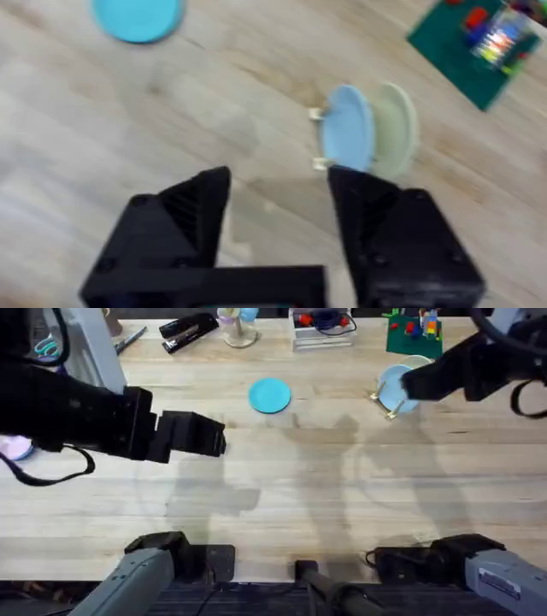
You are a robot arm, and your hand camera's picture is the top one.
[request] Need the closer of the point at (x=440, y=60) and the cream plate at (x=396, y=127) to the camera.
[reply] That would be the cream plate at (x=396, y=127).
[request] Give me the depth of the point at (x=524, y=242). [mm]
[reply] Roughly 460mm from the viewpoint.
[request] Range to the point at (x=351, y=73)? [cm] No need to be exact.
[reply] It's 45cm away.
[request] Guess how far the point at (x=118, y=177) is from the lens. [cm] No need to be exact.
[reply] Roughly 40cm from the viewpoint.
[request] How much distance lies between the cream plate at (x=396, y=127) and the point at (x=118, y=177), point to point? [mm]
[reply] Just about 351mm.
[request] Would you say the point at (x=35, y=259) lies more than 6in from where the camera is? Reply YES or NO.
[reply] YES
